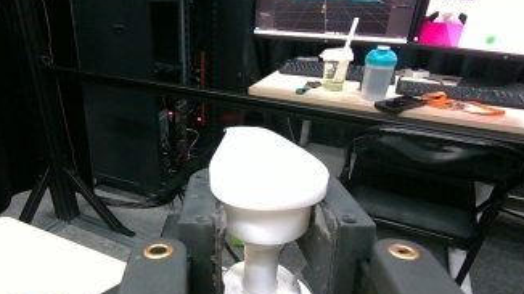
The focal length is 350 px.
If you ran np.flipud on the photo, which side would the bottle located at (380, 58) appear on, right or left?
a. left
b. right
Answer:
b
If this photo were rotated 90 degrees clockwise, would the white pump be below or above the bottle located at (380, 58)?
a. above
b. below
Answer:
a
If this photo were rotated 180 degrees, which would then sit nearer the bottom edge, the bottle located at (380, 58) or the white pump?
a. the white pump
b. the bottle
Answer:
b
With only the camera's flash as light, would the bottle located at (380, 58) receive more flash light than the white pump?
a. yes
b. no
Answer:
b
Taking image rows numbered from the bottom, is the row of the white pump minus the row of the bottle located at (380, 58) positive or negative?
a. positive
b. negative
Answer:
b
